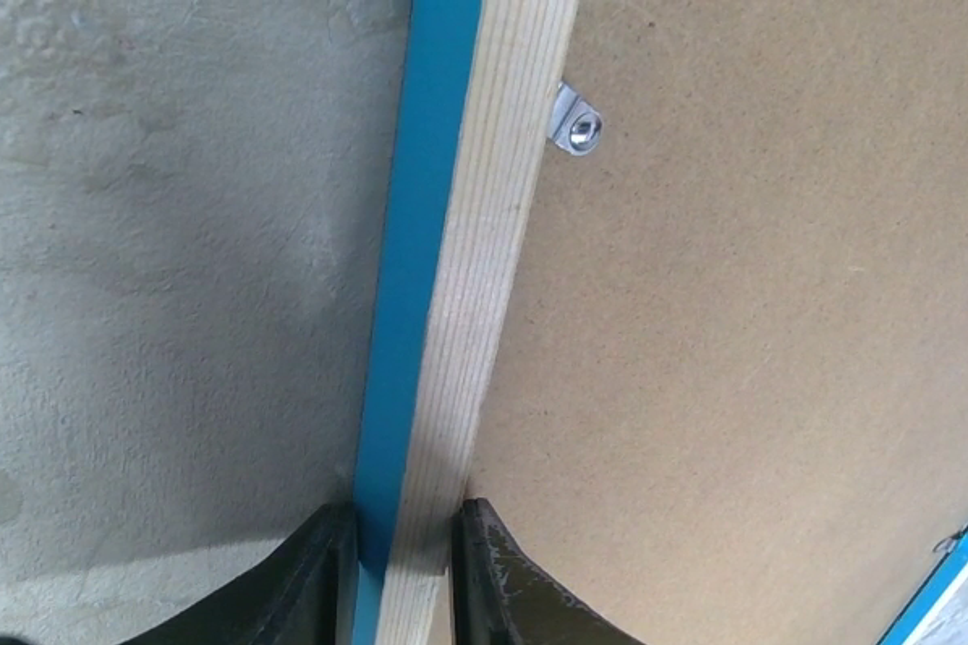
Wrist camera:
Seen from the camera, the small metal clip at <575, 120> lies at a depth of 11 cm.
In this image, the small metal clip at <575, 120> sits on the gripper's right.
